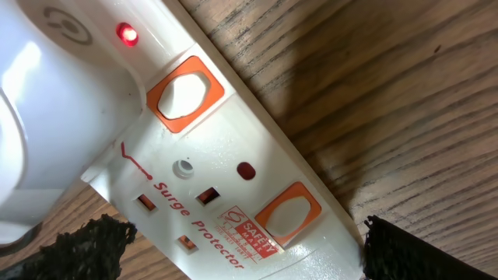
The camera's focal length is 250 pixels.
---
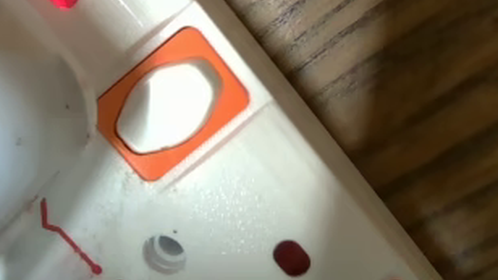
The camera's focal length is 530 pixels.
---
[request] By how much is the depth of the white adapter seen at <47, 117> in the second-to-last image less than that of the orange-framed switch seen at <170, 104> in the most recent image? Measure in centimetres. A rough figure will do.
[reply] 3 centimeters.
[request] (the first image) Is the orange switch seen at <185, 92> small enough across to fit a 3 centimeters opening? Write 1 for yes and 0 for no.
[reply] 1
